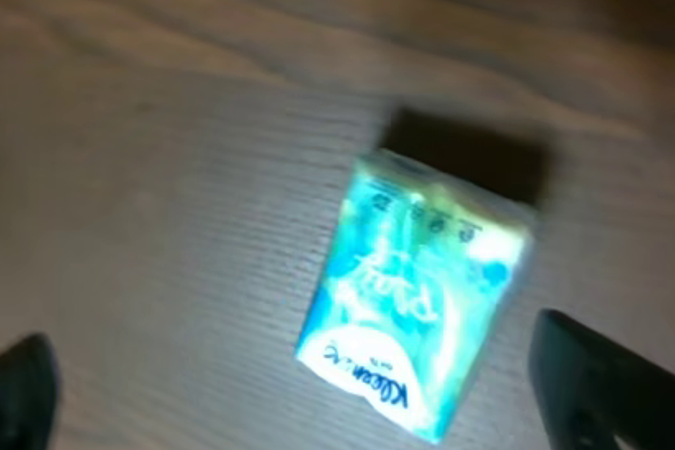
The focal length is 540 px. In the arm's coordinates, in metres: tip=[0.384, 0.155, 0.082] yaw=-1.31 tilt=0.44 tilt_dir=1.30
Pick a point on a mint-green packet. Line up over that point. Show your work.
Mint-green packet: pixel (434, 235)
Going straight down, the gripper lands at: (365, 258)
Offset right in the image: about 0.018 m
Offset up in the image: about 0.010 m
Image right, in the arm's axes = (cos(yaw), sin(yaw)) = (cos(-1.31), sin(-1.31)) = (0.258, -0.966)
Image up, in the arm's axes = (-sin(yaw), cos(yaw)) = (0.966, 0.258)
Move = offset right * image right + offset up * image up = 0.018 * (0.258, -0.966) + 0.010 * (0.966, 0.258) = (0.014, -0.015) m
New position = tip + move = (0.384, 0.155) + (0.014, -0.015) = (0.398, 0.140) m
Distance to move = sqrt(0.014^2 + (-0.015)^2) = 0.021 m
Lined up already (within 0.02 m)? 0.021 >= 0.02, so no
